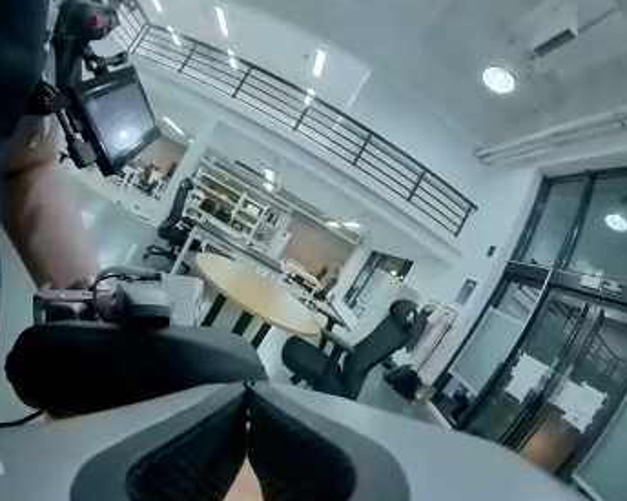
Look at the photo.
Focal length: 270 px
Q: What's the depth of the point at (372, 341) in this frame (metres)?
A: 1.75 m.
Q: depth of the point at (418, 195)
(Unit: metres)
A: 4.86 m.
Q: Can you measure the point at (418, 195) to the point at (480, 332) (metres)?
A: 2.44 m.
